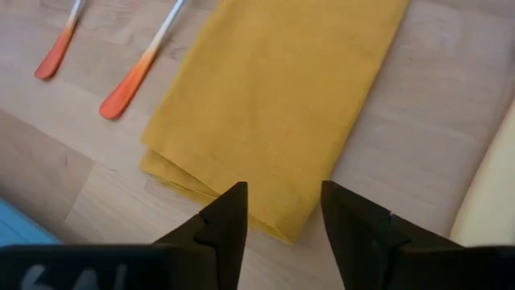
You're looking through the wrist camera. How would you move to aim straight at the orange-handled fork located at (113,105)? Answer in a sentence.
To point right at the orange-handled fork located at (113,105), I need to shift 12.3 cm to the left and 1.5 cm up.
Depth of the orange-handled fork located at (113,105) from the viewer? Answer in a sentence.
The estimated depth of the orange-handled fork located at (113,105) from the camera is 20.0 cm.
